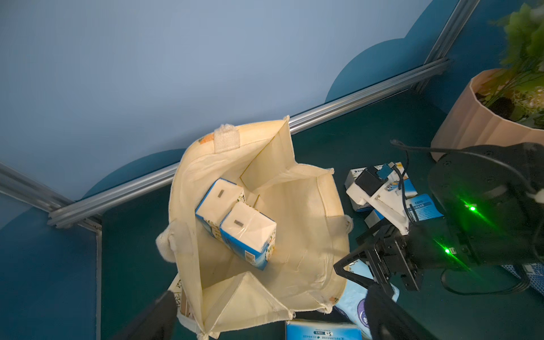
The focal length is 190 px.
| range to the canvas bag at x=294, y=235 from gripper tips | 0.33 m |
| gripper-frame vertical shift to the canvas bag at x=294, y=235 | down: 0.20 m |
